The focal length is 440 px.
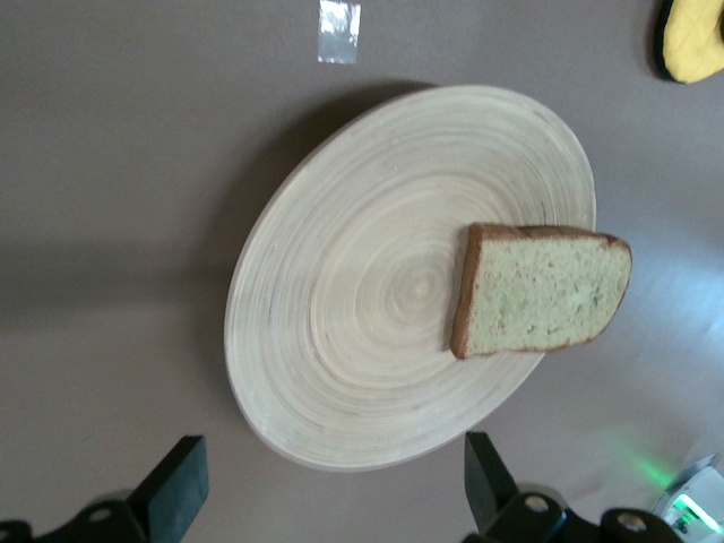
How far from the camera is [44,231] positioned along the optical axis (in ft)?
0.724

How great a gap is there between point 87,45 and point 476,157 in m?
0.217

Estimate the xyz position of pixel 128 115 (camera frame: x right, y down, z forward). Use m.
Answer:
(-0.117, -0.079, 0.215)

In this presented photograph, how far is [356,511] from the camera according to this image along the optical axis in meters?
0.460

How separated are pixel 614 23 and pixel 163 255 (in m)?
0.357

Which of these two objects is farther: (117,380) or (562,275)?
(562,275)

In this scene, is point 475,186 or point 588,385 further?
point 588,385

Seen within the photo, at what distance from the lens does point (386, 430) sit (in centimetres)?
36.5

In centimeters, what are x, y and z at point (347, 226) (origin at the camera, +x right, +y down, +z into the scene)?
(-1.1, -3.0, 26.8)

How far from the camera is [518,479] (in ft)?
1.979

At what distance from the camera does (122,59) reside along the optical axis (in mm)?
204

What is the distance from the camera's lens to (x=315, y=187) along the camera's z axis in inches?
9.36

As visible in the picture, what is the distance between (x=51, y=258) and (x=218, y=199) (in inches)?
3.57

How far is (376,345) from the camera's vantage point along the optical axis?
0.335m

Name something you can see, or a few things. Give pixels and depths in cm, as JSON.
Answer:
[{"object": "bread", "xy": [542, 292], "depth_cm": 34.2}, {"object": "plate", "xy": [373, 307], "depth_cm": 31.7}]

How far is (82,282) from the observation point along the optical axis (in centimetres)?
23.9

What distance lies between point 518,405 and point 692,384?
0.456 metres

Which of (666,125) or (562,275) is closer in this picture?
(562,275)
